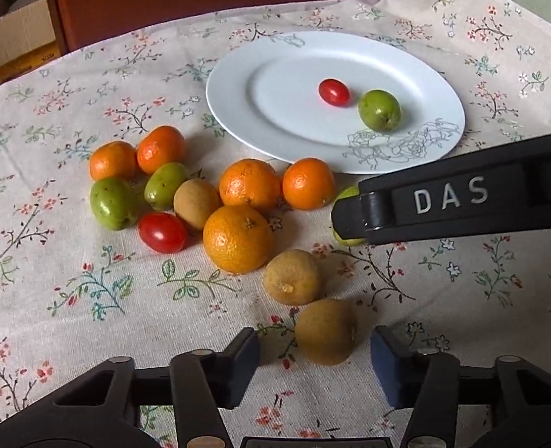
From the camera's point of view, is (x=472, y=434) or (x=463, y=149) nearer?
(x=472, y=434)

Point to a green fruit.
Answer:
(345, 194)

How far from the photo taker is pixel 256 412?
0.146 m

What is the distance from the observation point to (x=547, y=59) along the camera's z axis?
0.918ft

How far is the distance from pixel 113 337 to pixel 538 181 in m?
0.181

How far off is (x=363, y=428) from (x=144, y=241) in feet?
0.467

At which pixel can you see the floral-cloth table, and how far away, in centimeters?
[493, 300], 17.7 centimeters

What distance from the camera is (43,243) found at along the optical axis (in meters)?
0.202

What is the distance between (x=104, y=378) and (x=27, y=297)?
0.433ft

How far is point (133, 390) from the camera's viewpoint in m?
0.085

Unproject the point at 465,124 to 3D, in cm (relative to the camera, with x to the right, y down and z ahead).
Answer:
(15.8, -8.7, 28.1)

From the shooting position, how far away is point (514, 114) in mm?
300

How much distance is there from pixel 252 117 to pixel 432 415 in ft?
0.753

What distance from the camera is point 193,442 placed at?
6.2 cm

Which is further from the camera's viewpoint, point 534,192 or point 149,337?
point 149,337

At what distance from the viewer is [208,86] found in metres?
0.274

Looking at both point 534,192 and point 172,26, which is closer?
point 534,192

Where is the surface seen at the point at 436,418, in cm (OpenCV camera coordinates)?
(3.2, 4.0, 6.4)

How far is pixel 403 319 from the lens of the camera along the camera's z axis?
17.3 centimetres
